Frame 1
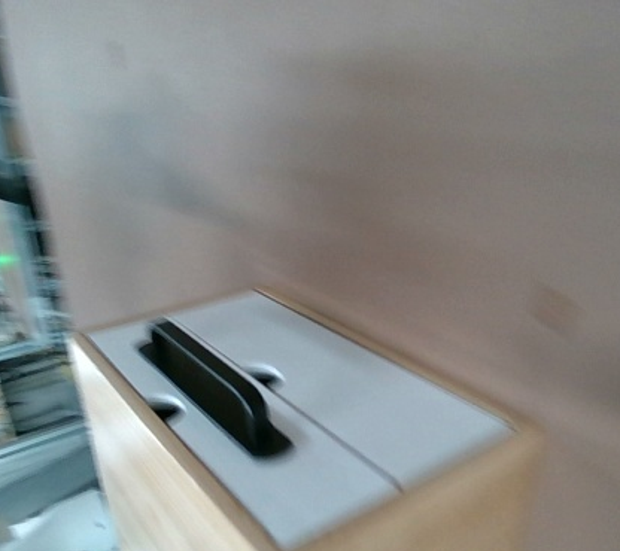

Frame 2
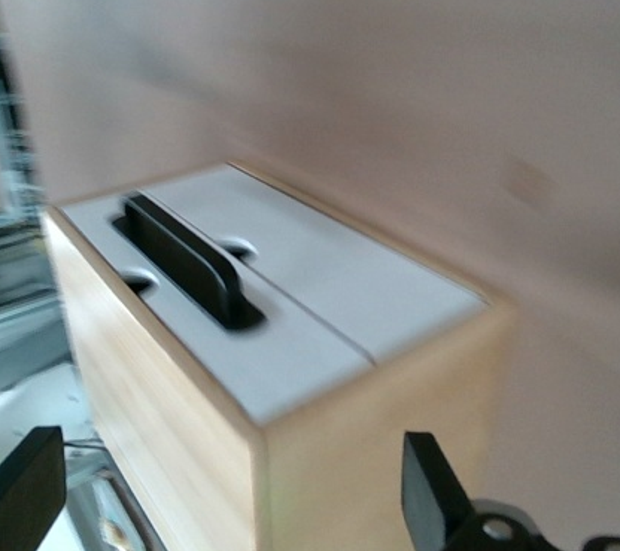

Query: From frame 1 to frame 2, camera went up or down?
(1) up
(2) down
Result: (2) down
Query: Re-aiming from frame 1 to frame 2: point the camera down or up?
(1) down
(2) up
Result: (1) down
